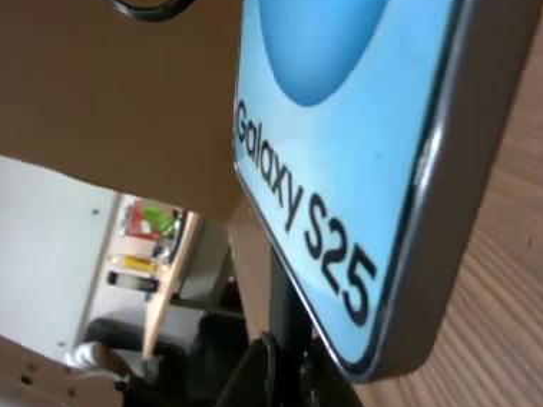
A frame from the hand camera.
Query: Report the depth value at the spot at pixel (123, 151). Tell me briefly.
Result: About 0.783m.
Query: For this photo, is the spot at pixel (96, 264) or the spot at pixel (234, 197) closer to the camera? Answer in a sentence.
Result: The spot at pixel (234, 197) is closer.
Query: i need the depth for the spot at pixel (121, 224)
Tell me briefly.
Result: Around 2.164m.
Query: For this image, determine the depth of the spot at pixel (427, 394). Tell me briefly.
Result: Somewhere near 0.266m.
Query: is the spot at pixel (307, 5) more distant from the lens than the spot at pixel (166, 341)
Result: no
